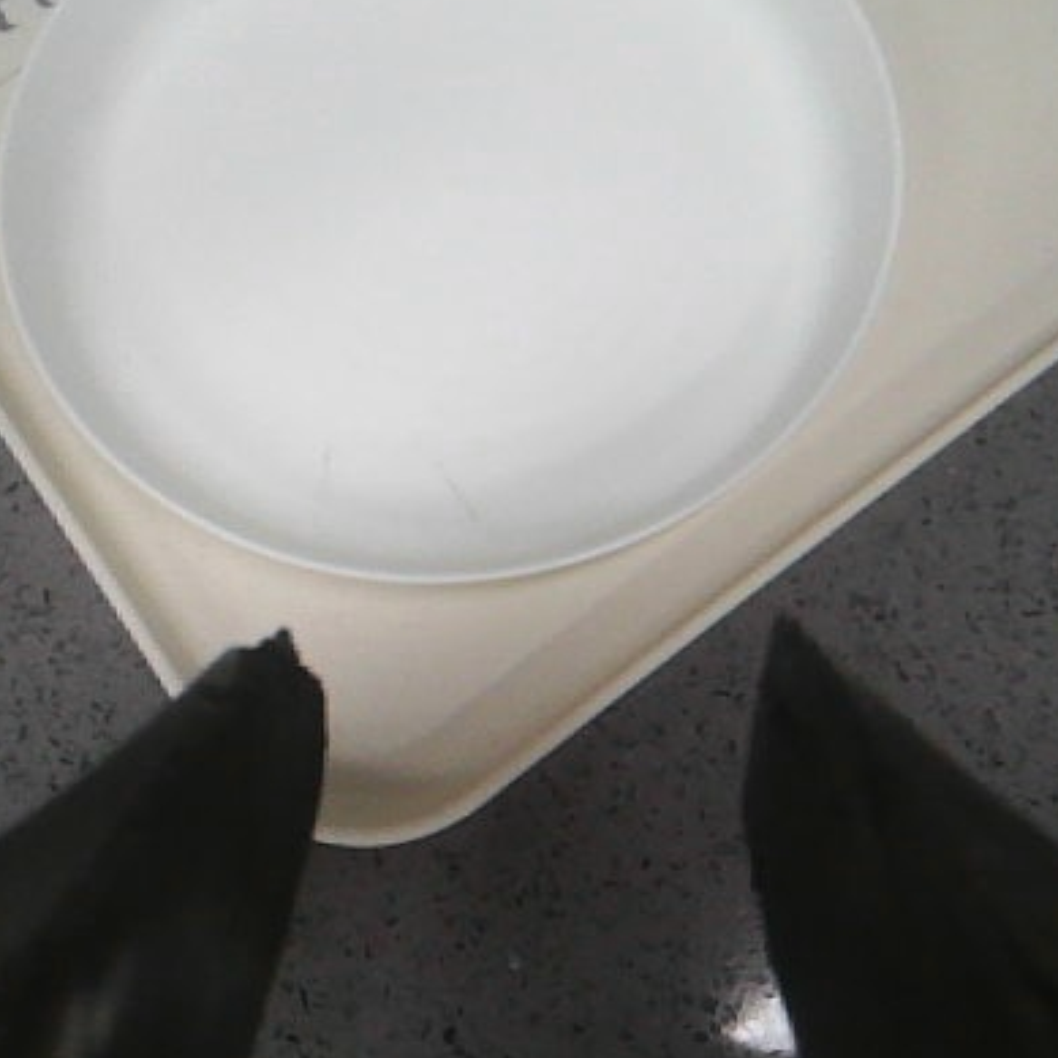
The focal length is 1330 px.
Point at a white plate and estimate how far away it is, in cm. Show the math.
Location: (450, 186)
Opposite edges: (1, 213), (896, 213)
Span in pixels = 896 - 1 = 895 px
Real span ≈ 18.2 cm
Distance from the camera = focal length × real span / span in pixels = 1330 × 18.2 / 895 = 27.0 cm
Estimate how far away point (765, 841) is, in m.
0.12
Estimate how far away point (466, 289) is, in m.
0.28
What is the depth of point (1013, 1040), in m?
0.07
